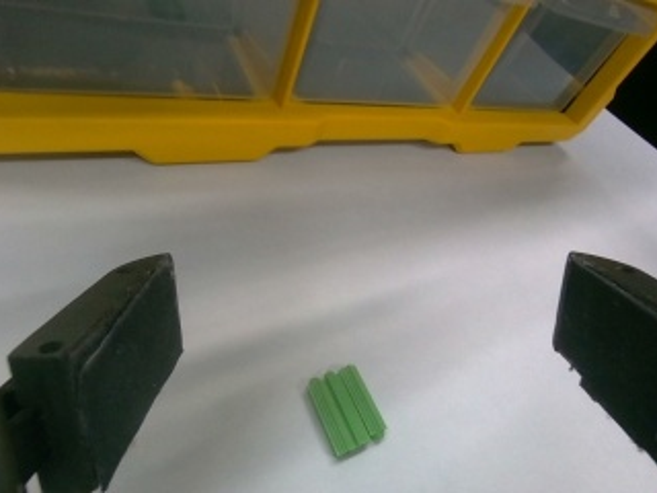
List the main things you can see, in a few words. Small ridged green piece, yellow-framed clear-panelled object, black gripper fingers, white surface
Is the camera more than 2.6 in away from the point near (348, 409)? Answer yes or no. yes
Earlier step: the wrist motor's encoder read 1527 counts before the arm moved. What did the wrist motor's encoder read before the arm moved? 1527 counts
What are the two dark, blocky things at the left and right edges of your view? Your gripper's fingers
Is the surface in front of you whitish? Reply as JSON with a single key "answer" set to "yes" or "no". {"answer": "yes"}
